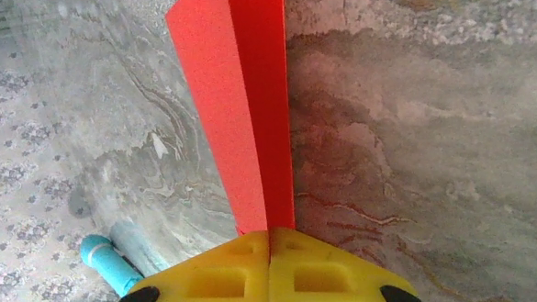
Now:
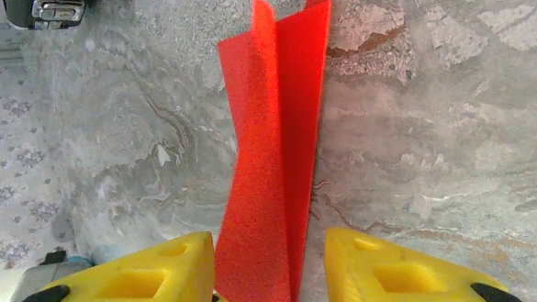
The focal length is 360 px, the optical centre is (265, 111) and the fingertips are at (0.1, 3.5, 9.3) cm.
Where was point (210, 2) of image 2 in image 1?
out of view
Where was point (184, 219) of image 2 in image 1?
[194, 223]
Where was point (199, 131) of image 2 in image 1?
[197, 122]
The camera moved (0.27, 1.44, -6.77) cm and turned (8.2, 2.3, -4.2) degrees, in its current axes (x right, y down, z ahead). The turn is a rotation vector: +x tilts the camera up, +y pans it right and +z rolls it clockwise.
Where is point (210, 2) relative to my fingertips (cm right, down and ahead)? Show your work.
Match in image 1: out of view, so can't triangulate
Depth ~ 20.4 cm
Right of the camera = (x - centre x) * depth / focal length = (210 - 265) * 20.4 / 360 = -3.1 cm
Down from the camera = (y - centre y) * depth / focal length = (2 - 111) * 20.4 / 360 = -6.2 cm
From the fingertips = (right, down, depth) - fingertips = (-3.1, -6.2, 20.4) - (0.1, 3.5, 9.3) = (-3.2, -9.7, 11.1) cm
Between the fingers? no
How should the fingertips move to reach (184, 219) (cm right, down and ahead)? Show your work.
Match in image 1: (194, 223)
Lens distortion: small
Without the rotation = (194, 223) rotated by (-8.2, -2.3, 4.2) degrees = (164, 277)
Disparity in y = 277 - 219 = 58 px
Pixels from centre = 277 - 111 = 166 px
Depth = (focal length * move down - pixels from centre * move ahead) / disparity = (360 * 1.44 - 166 * (-6.77)) / 58 = (518.4 - (-1123.82)) / 58 = 1642.22 / 58 = 28.3 cm
Right of the camera = (x - centre x) * depth / focal length = (184 - 265) * 28.3 / 360 = -6.4 cm
Down from the camera = (y - centre y) * depth / focal length = (219 - 111) * 28.3 / 360 = 8.5 cm
From the fingertips = (right, down, depth) - fingertips = (-6.4, 8.5, 28.3) - (0.1, 3.5, 9.3) = (-6.5, 5.0, 19.0) cm
Between the fingers? no
